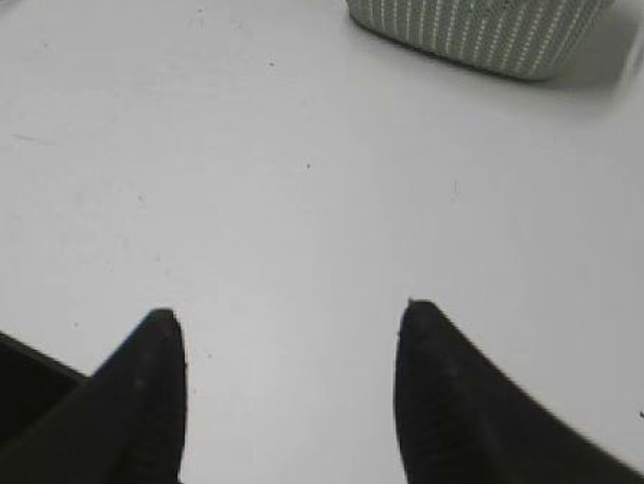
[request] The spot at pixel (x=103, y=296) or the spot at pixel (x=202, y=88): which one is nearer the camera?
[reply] the spot at pixel (x=103, y=296)
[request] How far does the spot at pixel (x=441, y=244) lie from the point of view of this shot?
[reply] 43.0 centimetres
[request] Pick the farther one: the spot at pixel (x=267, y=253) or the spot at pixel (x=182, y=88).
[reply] the spot at pixel (x=182, y=88)
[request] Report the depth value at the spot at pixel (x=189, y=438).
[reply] 35.6 centimetres
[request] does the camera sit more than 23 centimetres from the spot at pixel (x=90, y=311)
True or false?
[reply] true
